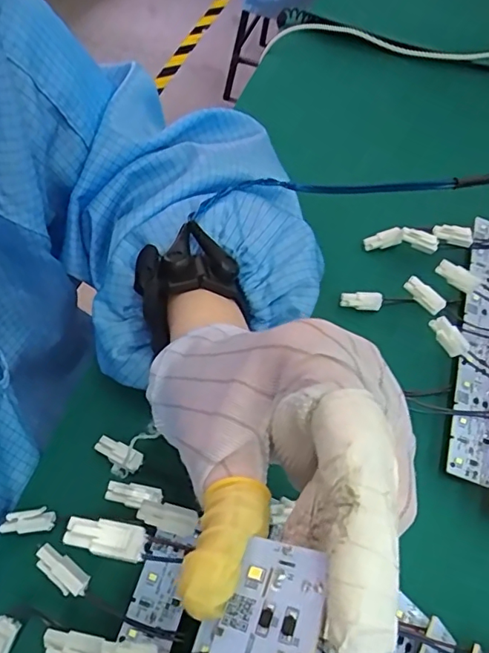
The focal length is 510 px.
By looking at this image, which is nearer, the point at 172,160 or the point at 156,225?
the point at 156,225

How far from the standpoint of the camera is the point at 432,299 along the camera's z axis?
29.9 centimetres

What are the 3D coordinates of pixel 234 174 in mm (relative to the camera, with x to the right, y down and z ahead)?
(-6, -91, 307)

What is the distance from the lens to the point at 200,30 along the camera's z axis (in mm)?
2130

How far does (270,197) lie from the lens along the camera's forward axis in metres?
0.291

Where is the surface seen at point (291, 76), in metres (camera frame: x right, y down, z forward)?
(0.062, -0.327, 0.676)

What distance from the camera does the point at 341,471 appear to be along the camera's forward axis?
117 mm

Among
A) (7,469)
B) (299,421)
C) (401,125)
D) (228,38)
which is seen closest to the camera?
(299,421)

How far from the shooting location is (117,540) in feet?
0.519

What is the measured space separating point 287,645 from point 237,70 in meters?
1.932

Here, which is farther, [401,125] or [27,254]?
[401,125]

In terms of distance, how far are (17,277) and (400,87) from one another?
0.479 metres

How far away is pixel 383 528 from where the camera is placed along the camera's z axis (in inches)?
4.29

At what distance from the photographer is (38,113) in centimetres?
26.3

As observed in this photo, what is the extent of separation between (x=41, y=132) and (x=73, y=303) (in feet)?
0.373

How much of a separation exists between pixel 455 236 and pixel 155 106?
223 mm

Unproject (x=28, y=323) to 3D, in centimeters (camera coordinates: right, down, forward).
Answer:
(-13.6, -0.2, 31.6)

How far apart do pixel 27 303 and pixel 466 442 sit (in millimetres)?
267

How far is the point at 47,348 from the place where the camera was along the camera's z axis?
0.341 metres

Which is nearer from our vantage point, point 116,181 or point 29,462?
point 29,462

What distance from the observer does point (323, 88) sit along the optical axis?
25.80 inches

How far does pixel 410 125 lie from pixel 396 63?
4.46 inches

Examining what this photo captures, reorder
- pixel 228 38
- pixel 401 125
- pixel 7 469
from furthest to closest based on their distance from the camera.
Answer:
pixel 228 38
pixel 401 125
pixel 7 469
